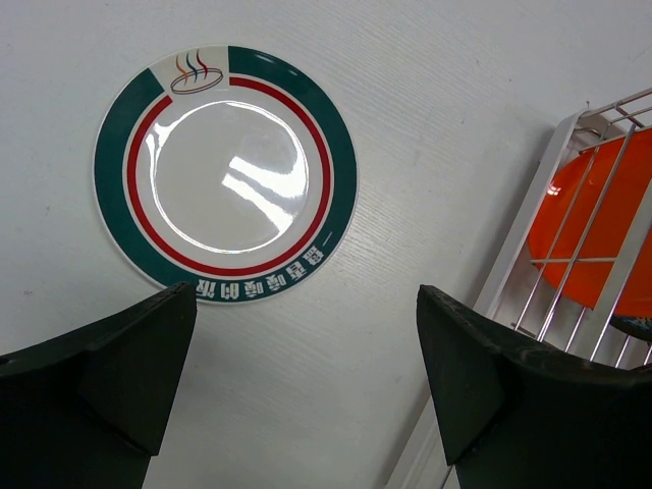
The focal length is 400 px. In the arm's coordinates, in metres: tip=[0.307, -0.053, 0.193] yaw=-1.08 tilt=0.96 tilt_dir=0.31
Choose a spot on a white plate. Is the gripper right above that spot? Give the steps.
White plate: at (227, 167)
Spot straight below the gripper: (261, 281)
Gap right in the image ≈ -0.028 m
Gap up in the image ≈ 0.091 m
Image right, in the arm's axes = (cos(yaw), sin(yaw)) = (cos(-1.08), sin(-1.08)) = (0.471, -0.882)
Image up, in the arm's axes = (-sin(yaw), cos(yaw)) = (0.882, 0.471)
Move = gap right × image right + gap up × image up = -0.028 × (0.471, -0.882) + 0.091 × (0.882, 0.471) = (0.067, 0.068) m
New position = tip + move = (0.307, -0.053) + (0.067, 0.068) = (0.374, 0.015) m
Distance to move = √(0.067² + 0.068²) = 0.095 m
Lined up (within 0.02 m)? 0.095 ≥ 0.02, so no
